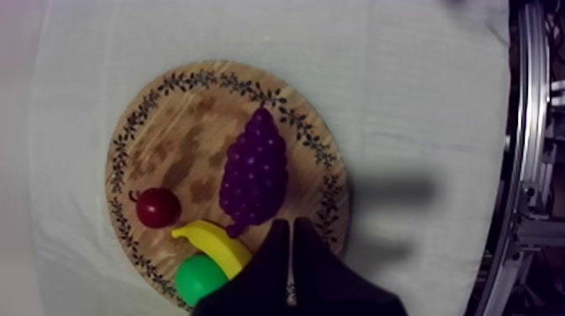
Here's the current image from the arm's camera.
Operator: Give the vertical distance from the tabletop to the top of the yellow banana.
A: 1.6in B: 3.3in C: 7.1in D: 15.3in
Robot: A
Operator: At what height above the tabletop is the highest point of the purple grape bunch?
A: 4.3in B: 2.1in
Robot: B
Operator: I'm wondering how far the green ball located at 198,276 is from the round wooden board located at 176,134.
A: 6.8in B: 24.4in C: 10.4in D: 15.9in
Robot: A
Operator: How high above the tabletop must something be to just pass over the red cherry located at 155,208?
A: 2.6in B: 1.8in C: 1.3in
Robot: B
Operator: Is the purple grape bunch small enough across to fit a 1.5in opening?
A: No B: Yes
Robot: A
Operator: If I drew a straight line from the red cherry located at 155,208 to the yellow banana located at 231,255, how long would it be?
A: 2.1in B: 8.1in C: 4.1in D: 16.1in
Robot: C
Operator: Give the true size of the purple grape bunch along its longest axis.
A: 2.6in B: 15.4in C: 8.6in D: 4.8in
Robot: D
